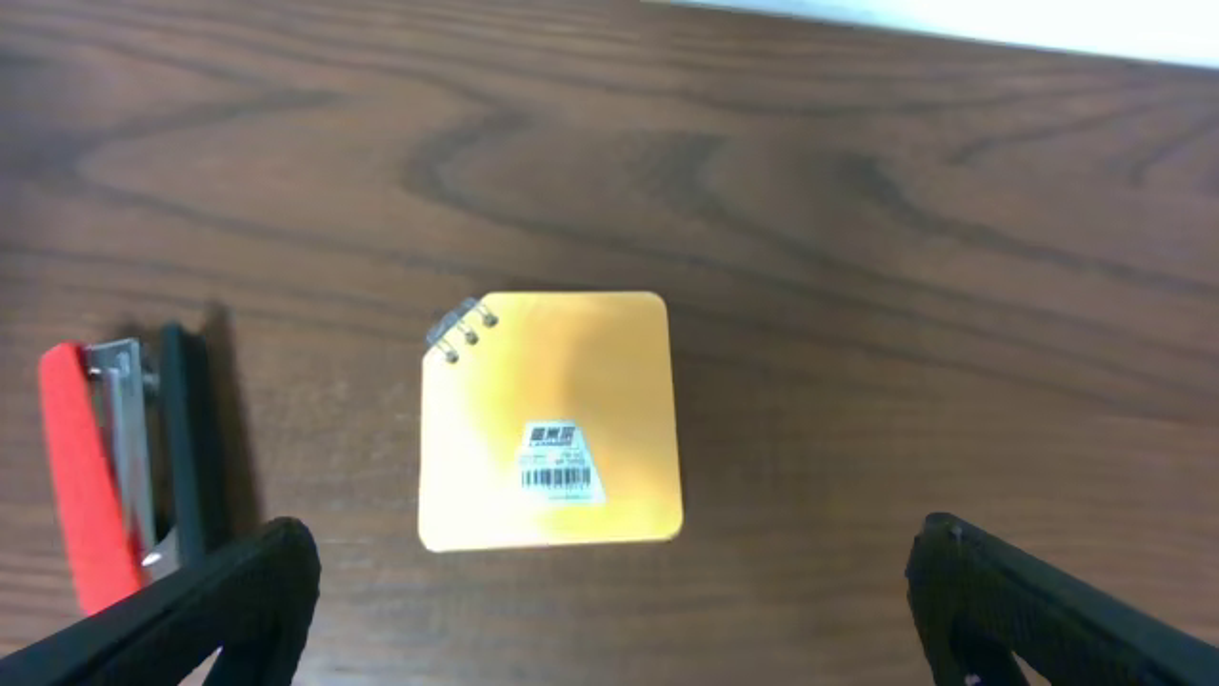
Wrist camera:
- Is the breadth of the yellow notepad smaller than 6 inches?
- yes
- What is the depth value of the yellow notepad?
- 7.7 inches
